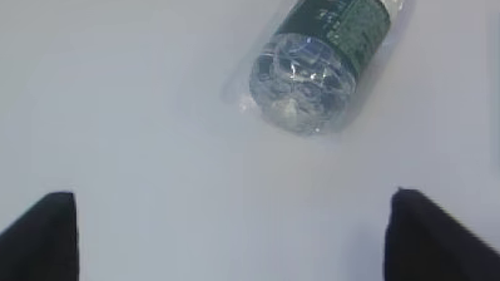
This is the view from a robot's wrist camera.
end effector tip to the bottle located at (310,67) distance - 23.6 cm
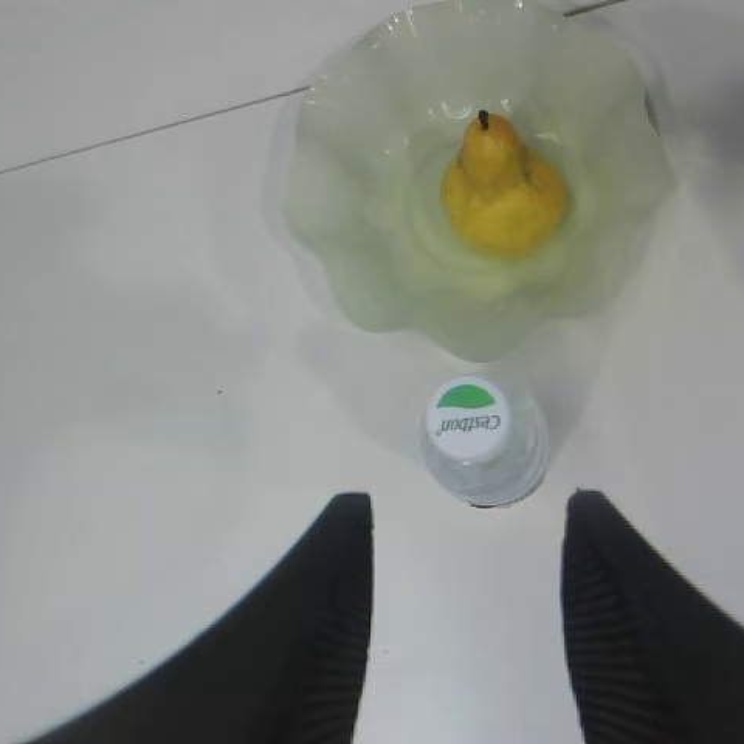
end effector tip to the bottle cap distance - 15.8 cm
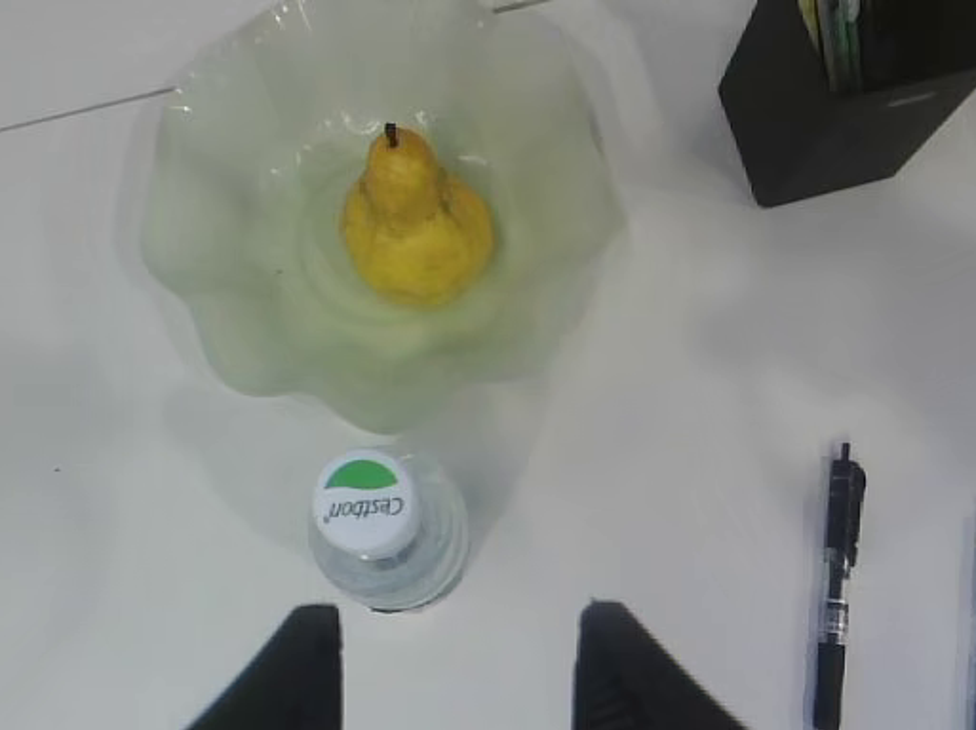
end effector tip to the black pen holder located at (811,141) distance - 37.0 cm
